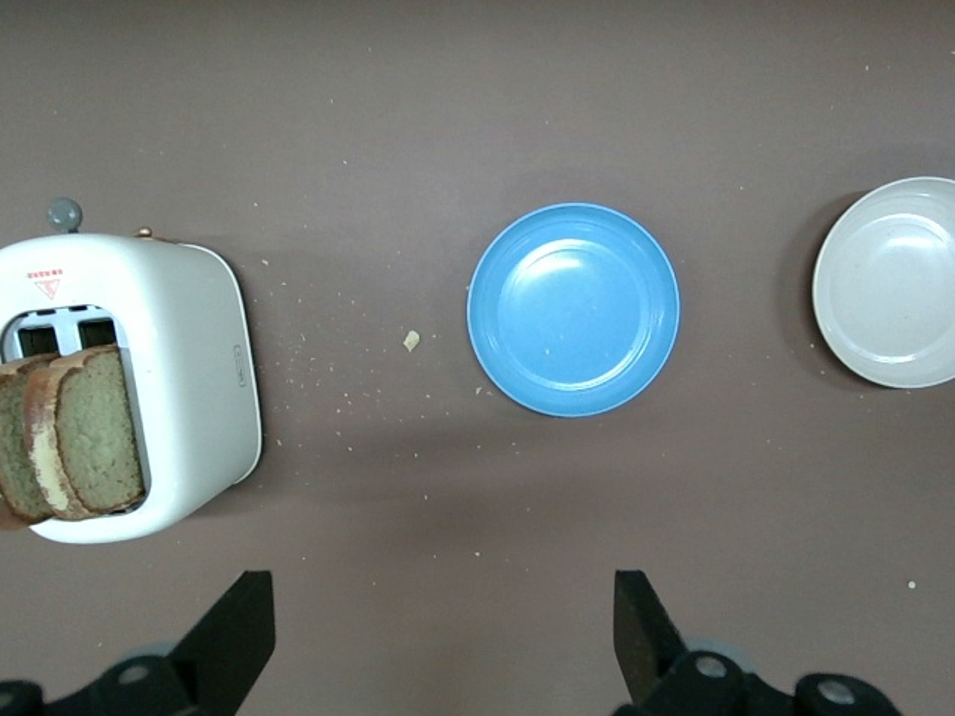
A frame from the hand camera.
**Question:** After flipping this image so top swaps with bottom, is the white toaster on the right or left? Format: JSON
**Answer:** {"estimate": "left"}

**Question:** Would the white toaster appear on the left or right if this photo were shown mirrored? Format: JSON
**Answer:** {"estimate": "right"}

